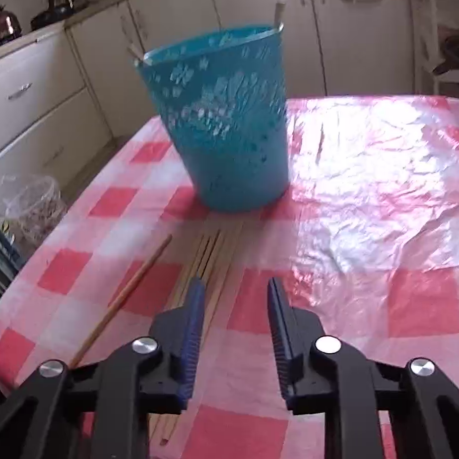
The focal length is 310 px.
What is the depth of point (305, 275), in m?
0.22
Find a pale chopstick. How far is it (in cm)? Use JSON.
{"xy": [134, 279], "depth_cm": 25.5}
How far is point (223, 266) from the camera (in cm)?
25.1
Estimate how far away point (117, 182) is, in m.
0.40
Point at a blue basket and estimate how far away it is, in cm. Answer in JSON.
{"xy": [215, 86], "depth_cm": 21.0}
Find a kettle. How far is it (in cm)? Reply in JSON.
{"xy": [0, 27], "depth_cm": 94.8}
